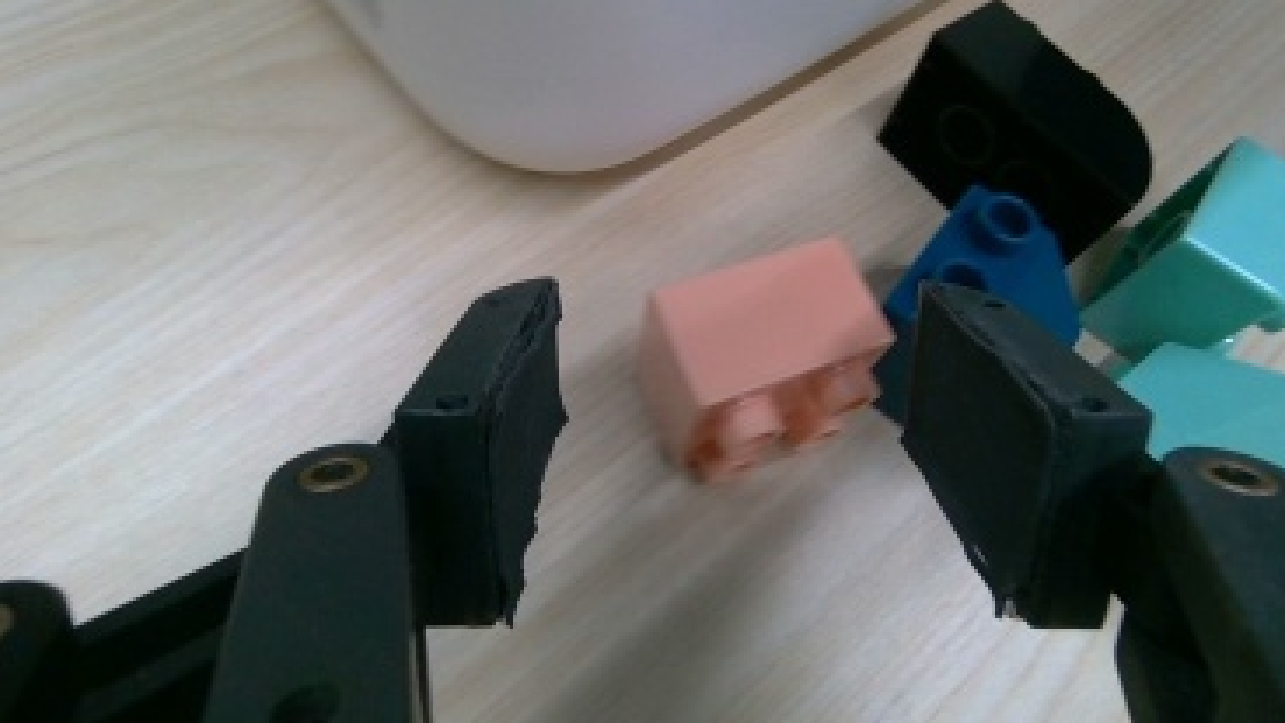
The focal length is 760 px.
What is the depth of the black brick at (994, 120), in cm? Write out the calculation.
True span: about 4.6 cm
Opposite edges: (922, 60), (1116, 221)
Apparent span = sqrt((1116 - 922)^2 + (221 - 60)^2) = 252 px
Distance = focal length * true span / apparent span = 760 * 4.6 / 252 = 13.9 cm
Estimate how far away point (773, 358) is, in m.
0.09
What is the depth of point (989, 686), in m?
0.12
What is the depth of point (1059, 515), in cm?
7.2
